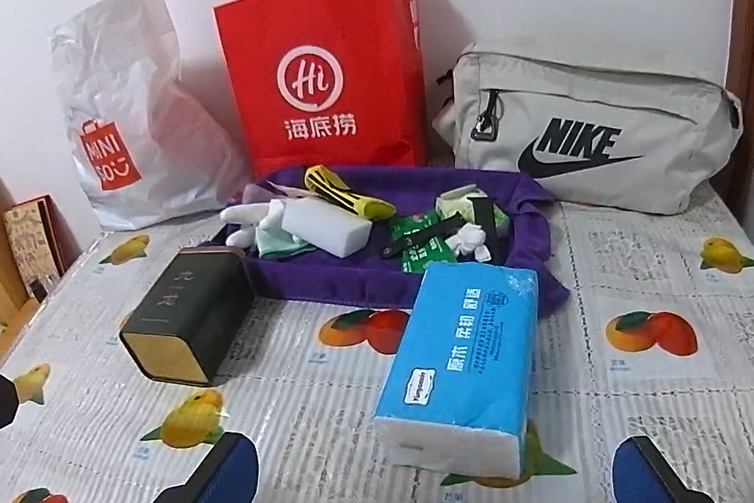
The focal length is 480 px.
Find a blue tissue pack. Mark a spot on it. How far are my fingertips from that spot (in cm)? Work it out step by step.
Where the fingertips would meet: at (440, 439), depth ≈ 12.9 cm
Blue tissue pack: at (466, 359), depth ≈ 30.2 cm
Forward = object depth - fingertip depth = 30.2 - 12.9 = 17.3 cm
Right of the fingertips ≈ 1.8 cm
Down from the fingertips ≈ -0.4 cm
Total distance = √(forward² + right² + down²) = √(17.3² + 1.8² + (-0.4)²) = 17.4 cm
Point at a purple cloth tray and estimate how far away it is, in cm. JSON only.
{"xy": [348, 288], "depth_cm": 42.9}
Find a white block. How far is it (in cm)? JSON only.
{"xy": [326, 227], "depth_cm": 46.7}
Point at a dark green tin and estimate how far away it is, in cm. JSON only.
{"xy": [188, 327], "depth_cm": 34.6}
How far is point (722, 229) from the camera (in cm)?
50.2
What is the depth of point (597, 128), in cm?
49.6
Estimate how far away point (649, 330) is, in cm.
38.6
